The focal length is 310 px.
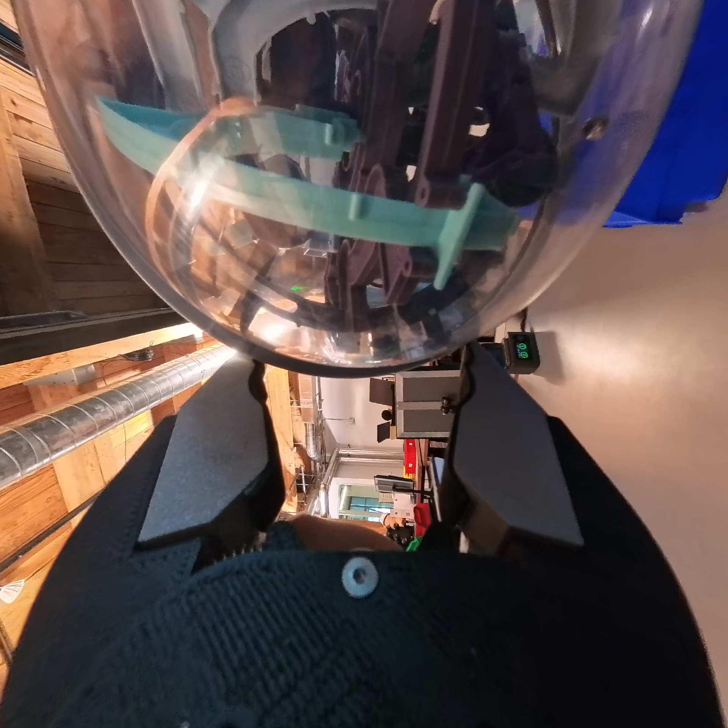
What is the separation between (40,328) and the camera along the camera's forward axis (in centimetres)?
179.3

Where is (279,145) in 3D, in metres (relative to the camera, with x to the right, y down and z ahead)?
(-0.017, -0.045, 0.062)

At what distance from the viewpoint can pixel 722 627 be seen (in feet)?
0.80

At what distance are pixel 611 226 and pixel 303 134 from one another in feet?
1.42

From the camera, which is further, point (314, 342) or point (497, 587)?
point (314, 342)

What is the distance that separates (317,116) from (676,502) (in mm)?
420

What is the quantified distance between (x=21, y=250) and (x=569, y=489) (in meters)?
2.82

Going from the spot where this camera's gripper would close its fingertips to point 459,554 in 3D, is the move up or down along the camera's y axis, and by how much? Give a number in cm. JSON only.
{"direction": "down", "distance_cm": 4.7}

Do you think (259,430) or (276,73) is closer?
(276,73)

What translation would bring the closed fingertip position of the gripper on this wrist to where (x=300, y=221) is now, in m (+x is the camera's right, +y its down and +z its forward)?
(-0.014, -0.018, -0.082)

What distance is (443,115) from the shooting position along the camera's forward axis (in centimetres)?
6.2

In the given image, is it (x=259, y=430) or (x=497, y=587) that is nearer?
(x=497, y=587)

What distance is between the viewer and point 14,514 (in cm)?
199.1

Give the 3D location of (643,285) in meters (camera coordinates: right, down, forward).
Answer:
(0.305, -0.085, 0.333)

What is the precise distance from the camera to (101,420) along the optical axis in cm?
172.3

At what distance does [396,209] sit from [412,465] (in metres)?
3.45

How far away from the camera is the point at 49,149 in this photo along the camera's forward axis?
2.13 m

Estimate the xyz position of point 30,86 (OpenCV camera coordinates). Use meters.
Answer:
(-2.193, -1.829, 2.011)

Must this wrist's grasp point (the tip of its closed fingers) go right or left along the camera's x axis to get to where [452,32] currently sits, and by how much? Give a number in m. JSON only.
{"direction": "right", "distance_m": 0.017}

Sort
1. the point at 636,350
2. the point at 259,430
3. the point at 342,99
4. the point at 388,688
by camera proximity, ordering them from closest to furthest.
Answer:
the point at 388,688, the point at 342,99, the point at 259,430, the point at 636,350

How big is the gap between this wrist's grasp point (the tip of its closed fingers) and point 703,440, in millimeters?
325

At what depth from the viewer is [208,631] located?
1.73 inches

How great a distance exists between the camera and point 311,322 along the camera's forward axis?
0.09 meters

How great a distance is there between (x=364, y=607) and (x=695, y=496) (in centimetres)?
37.9

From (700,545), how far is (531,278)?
1.149 feet

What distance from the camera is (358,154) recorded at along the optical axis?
0.06 meters

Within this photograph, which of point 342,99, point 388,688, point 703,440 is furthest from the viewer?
point 703,440
